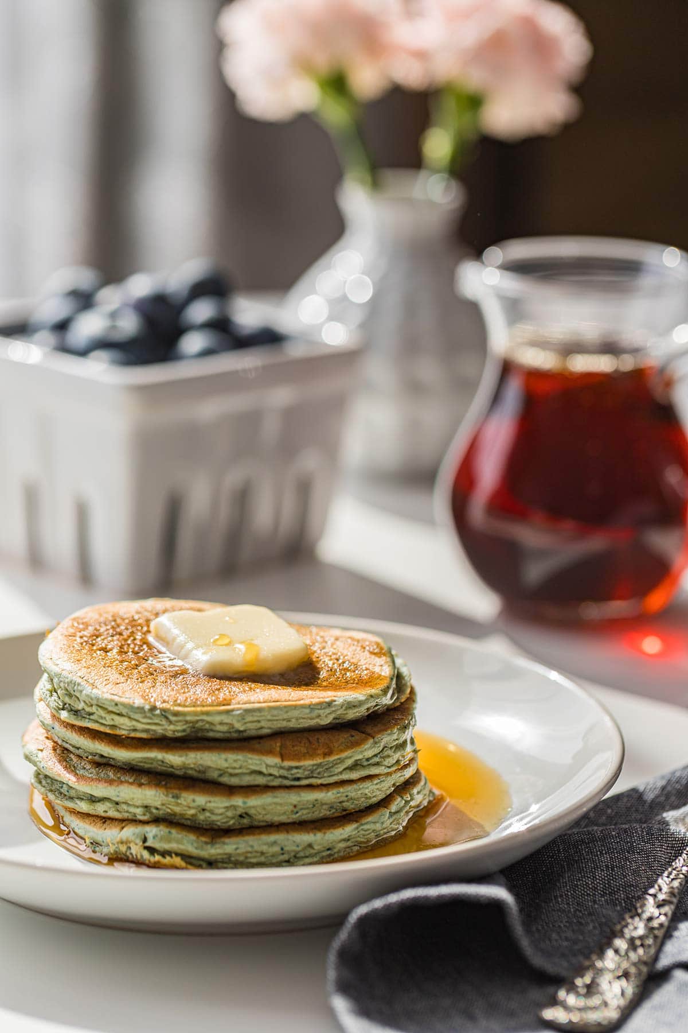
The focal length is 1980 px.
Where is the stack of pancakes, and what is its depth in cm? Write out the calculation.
Pixel: (222, 745)
Endpoints: (30, 726), (423, 776)
Size in the image = sqrt((423 - 30)**2 + (776 - 726)**2) = 396 px
Physical size ~ 9.5 cm
Distance = focal length * physical size / size in the image = 1980 * 9.5 / 396 = 47.5 cm
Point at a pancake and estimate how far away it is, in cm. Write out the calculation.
Pixel: (193, 792)
Endpoints: (32, 780), (410, 777)
Size in the image = sqrt((410 - 32)**2 + (780 - 777)**2) = 378 px
Physical size ~ 9.0 cm
Distance = focal length * physical size / size in the image = 1980 * 9.0 / 378 = 47.1 cm
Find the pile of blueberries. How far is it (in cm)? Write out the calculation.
Pixel: (143, 316)
Endpoints: (31, 314), (282, 335)
Size in the image = sqrt((282 - 31)**2 + (335 - 314)**2) = 252 px
Physical size ~ 10.0 cm
Distance = focal length * physical size / size in the image = 1980 * 10.0 / 252 = 78.6 cm
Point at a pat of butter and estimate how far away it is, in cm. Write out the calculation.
Pixel: (231, 640)
Endpoints: (151, 630), (308, 649)
Size in the image = sqrt((308 - 151)**2 + (649 - 630)**2) = 158 px
Physical size ~ 4.0 cm
Distance = focal length * physical size / size in the image = 1980 * 4.0 / 158 = 50.1 cm
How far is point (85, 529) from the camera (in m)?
0.741
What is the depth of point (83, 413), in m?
0.715
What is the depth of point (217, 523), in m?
0.758
